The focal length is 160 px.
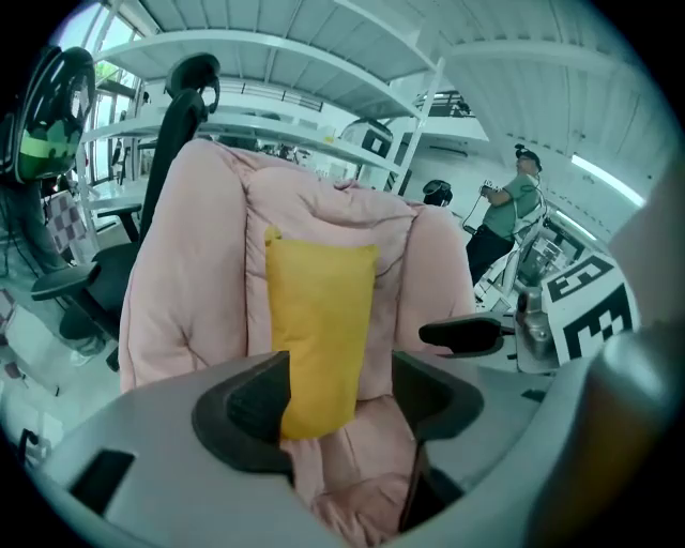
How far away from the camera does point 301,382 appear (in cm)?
20.1

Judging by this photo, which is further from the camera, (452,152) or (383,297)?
(452,152)

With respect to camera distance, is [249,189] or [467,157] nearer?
[249,189]

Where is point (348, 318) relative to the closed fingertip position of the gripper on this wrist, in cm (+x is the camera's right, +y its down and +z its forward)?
(0.5, 1.0, 11.3)

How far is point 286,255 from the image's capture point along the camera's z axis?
0.197m

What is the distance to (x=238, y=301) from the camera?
0.776 ft

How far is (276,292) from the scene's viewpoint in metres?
0.201

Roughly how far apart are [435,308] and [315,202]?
1.087 ft

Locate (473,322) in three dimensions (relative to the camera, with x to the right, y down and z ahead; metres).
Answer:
(0.151, 0.055, 0.149)

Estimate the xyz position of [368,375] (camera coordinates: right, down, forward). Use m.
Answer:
(0.070, 0.240, 0.345)

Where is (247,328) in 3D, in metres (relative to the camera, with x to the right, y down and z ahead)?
(-0.164, 0.099, 0.265)

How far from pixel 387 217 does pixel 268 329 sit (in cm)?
32.0

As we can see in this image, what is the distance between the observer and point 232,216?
21.6cm

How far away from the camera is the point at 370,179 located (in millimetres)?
1140

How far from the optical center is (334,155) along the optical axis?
3.633 feet

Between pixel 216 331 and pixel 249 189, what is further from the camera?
pixel 249 189

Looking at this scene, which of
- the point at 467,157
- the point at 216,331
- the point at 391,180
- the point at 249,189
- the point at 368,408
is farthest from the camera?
the point at 467,157

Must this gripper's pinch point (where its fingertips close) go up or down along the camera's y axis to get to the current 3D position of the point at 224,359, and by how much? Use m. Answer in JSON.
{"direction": "down", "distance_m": 0.077}

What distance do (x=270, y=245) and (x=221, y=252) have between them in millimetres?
78

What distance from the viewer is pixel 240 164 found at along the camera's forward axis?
22.6cm

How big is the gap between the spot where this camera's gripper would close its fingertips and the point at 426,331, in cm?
12.3

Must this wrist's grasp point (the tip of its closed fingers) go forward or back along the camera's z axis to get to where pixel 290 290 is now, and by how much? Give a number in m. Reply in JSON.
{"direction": "forward", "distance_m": 0.087}

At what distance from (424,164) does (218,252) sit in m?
4.615

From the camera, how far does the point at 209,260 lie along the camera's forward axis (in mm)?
183

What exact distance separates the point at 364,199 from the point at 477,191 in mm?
3813

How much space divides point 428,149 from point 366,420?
4.855 metres

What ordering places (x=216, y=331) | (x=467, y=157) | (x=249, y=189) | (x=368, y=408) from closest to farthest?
(x=216, y=331) < (x=249, y=189) < (x=368, y=408) < (x=467, y=157)
